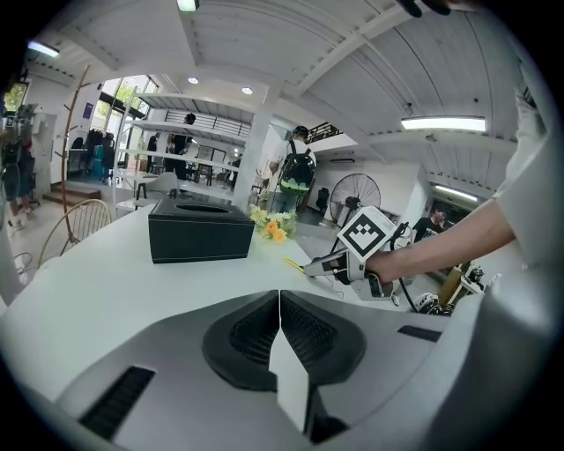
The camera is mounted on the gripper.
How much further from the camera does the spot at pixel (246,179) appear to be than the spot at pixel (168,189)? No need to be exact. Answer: 0.8m
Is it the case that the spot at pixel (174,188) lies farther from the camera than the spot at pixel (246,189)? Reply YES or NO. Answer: NO
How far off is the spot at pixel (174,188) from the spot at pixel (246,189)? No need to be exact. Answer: 1.2m
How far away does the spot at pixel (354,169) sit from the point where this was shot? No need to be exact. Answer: 4.0m
